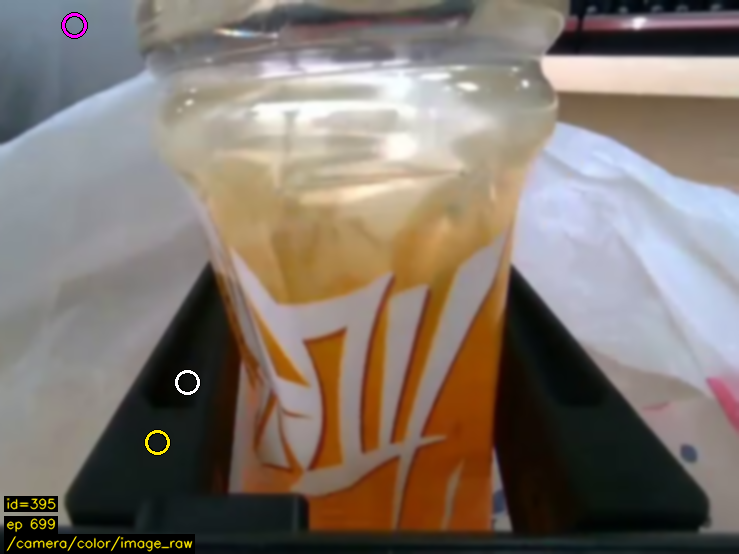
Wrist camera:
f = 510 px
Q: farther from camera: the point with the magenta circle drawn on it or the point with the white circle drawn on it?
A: point with the magenta circle drawn on it
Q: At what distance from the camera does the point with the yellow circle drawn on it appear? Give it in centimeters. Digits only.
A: 7.1
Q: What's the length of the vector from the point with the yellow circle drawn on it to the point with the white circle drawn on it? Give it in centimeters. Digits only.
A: 1.5
